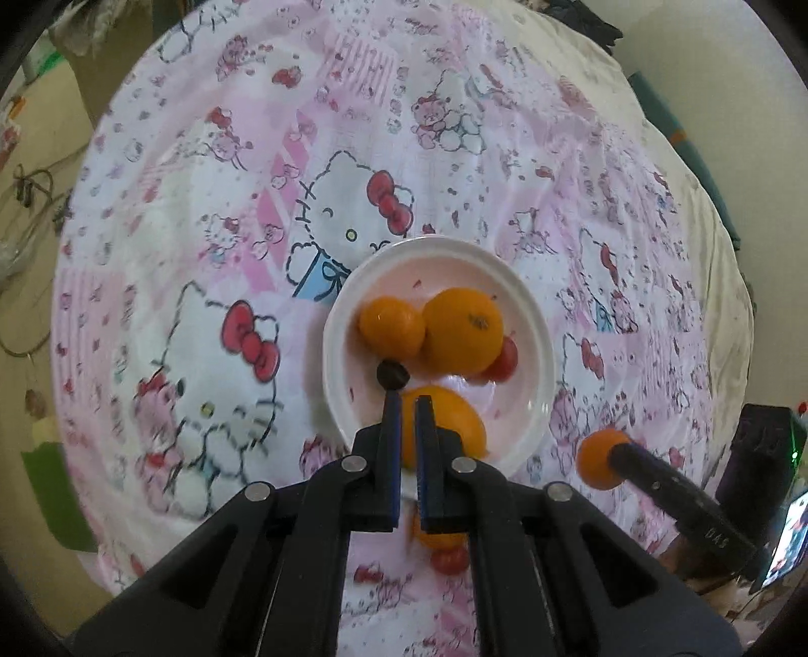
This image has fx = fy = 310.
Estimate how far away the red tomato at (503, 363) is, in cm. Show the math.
Physical size: about 3.4 cm
Opposite edges: (493, 380), (515, 344)
Size in pixels = sqrt((515 - 493)^2 + (380 - 344)^2) = 42 px
Distance = focal length * physical size / size in pixels = 310 * 3.4 / 42 = 25.1 cm
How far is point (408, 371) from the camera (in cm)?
21.7
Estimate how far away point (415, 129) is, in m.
0.276
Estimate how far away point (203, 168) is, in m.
0.158
